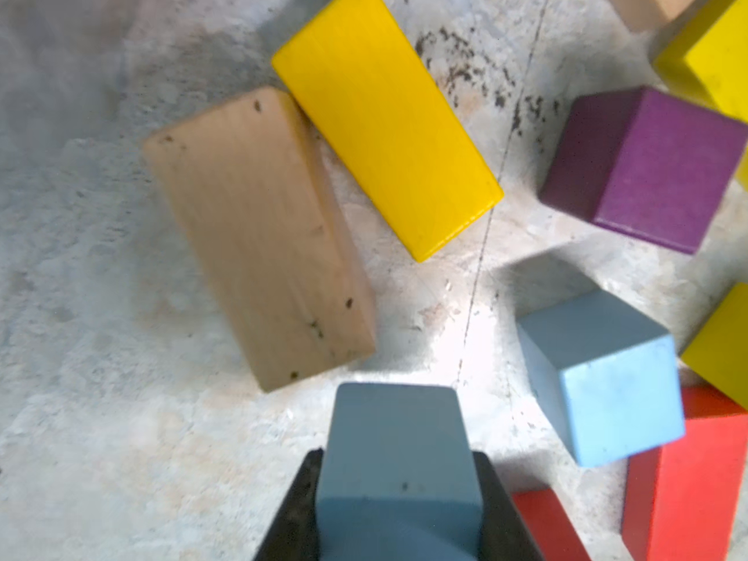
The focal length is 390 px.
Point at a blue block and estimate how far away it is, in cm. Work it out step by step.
Position in the image: (400, 503)
Edge pixels: (318, 483), (478, 483)
Size in pixels = 478 - 318 = 160 px
Real size: about 3.1 cm
Depth = focal length * real size / size in pixels = 390 * 3.1 / 160 = 7.6 cm
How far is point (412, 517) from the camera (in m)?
0.073
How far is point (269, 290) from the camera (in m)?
0.088
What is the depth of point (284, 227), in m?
0.085
